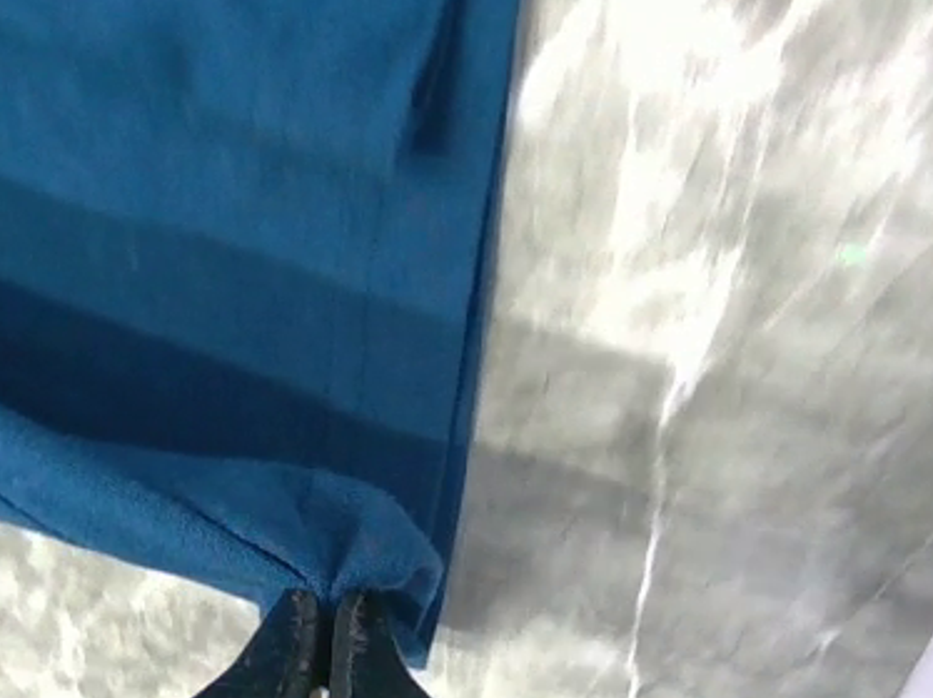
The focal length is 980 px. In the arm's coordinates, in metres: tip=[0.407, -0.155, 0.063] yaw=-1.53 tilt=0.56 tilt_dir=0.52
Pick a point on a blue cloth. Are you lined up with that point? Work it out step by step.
Blue cloth: at (61, 215)
Going straight down, the gripper lands at: (411, 488)
Gap right in the image ≈ -0.074 m
Gap up in the image ≈ 0.050 m
Image right, in the arm's axes = (cos(yaw), sin(yaw)) = (cos(-1.53), sin(-1.53)) = (0.041, -0.999)
Image up, in the arm's axes = (-sin(yaw), cos(yaw)) = (0.999, 0.041)
Move = gap right × image right + gap up × image up = -0.074 × (0.041, -0.999) + 0.050 × (0.999, 0.041) = (0.047, 0.076) m
Goal = tip + move = (0.407, -0.155) + (0.047, 0.076) = (0.454, -0.079) m
Distance to move = √(0.047² + 0.076²) = 0.089 m
Lined up (within 0.02 m)? 0.089 ≥ 0.02, so no
